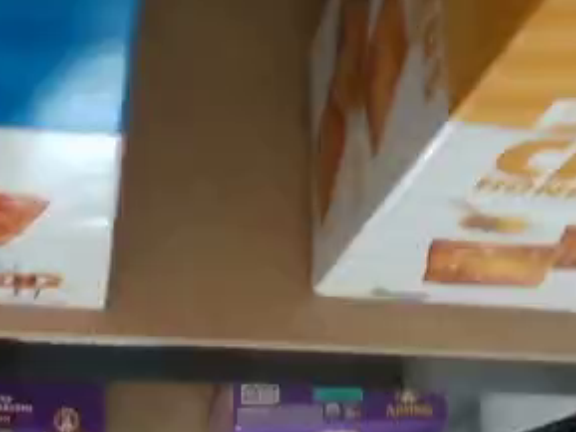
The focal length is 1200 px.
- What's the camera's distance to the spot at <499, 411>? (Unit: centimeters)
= 100
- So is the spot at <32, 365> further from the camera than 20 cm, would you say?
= Yes
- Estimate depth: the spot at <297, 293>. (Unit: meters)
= 0.33
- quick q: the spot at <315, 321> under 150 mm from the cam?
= No
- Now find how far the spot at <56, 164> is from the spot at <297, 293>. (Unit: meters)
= 0.13
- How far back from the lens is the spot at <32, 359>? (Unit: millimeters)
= 344
